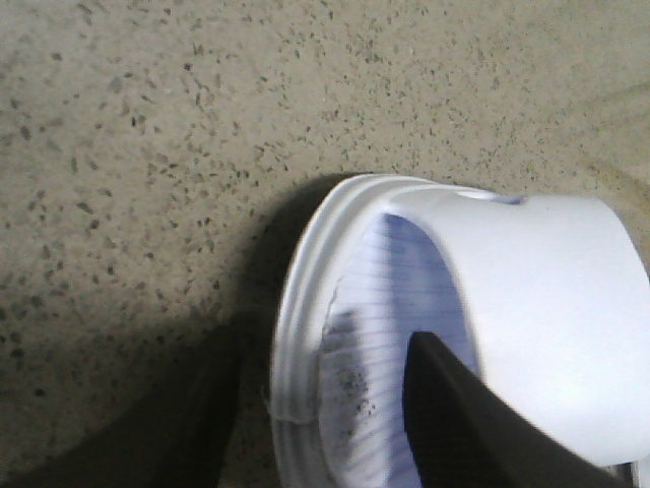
(1) What's the z-distance of the spot at pixel x=81, y=81 from the camera, in inches? Just the number.
Solution: 4.6
(2) So how far away from us is the spot at pixel x=299, y=411 in this picture, in inches? Just the number.
Solution: 4.2
(3) camera to the spot at pixel x=590, y=20 distance pls
I need it in inches. Just the number.
Solution: 13.8
(4) Please verify whether the lens is less than 3 inches from the spot at pixel x=247, y=216.
Solution: no
(5) Estimate how far from the lens the spot at pixel x=81, y=342 is. I need it in inches. Just the number.
Solution: 4.2
(6) Taking depth into account, what's the distance between the spot at pixel x=64, y=326 and the spot at pixel x=299, y=411, in inches? Just the number.
Solution: 2.1
(7) What is the distance between the camera and the spot at pixel x=64, y=326, in inches? Just the number.
Solution: 4.2
(8) What distance separates the spot at pixel x=204, y=394 from the camera, in inches? Just the number.
Solution: 3.3
